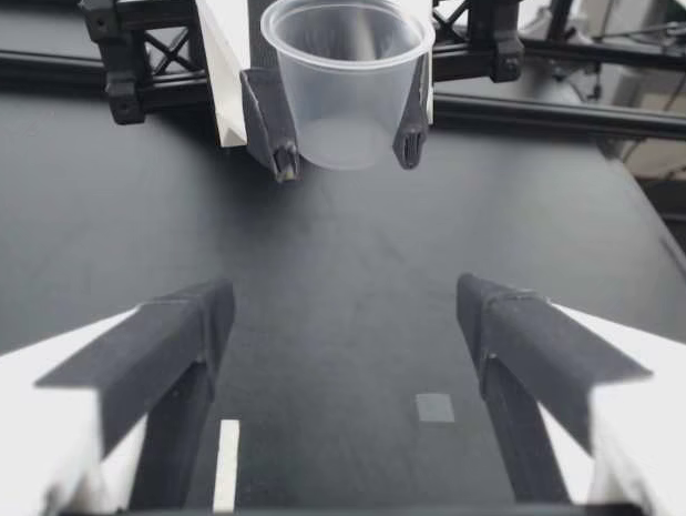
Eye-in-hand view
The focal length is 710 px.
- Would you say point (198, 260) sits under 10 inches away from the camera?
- No.
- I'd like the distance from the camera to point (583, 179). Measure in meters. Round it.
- Approx. 0.55 meters.
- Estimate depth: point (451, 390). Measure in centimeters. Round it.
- Approx. 37 centimeters.
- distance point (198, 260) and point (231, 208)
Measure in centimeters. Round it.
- Approx. 6 centimeters.
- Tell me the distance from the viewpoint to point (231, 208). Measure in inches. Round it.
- Approx. 18 inches.
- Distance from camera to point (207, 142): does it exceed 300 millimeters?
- Yes.
